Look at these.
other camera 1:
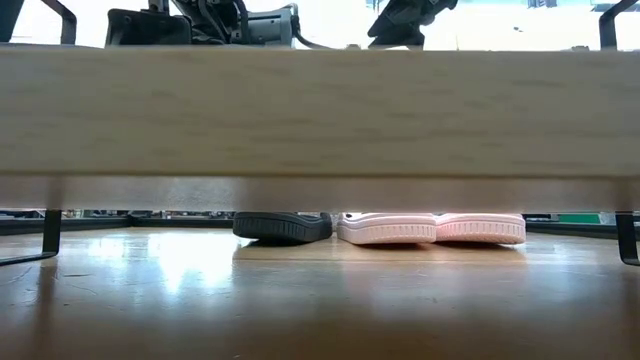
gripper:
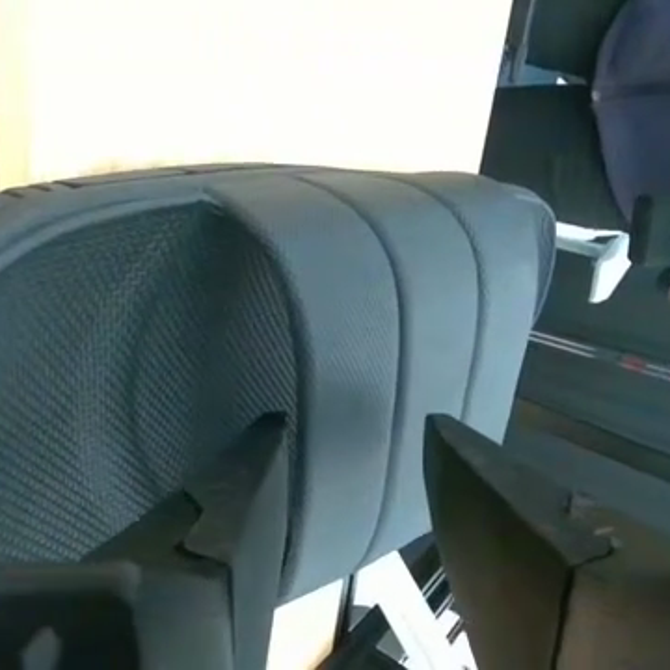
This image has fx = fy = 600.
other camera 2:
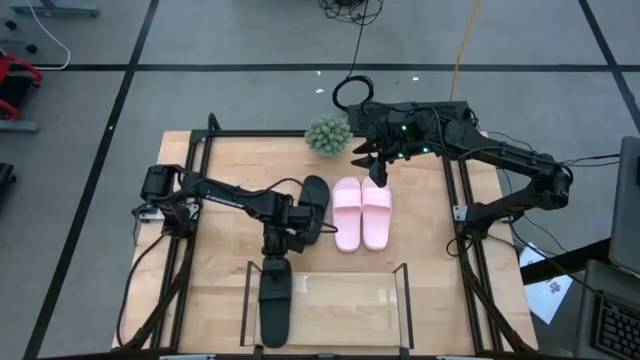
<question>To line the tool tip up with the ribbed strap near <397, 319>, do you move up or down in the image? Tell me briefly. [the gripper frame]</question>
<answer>Up, in the image.</answer>
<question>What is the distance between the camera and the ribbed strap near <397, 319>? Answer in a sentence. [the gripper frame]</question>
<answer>I'd estimate 113 mm.</answer>
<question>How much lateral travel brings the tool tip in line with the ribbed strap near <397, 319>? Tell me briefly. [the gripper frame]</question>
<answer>For the ribbed strap near <397, 319>: 6 mm right.</answer>
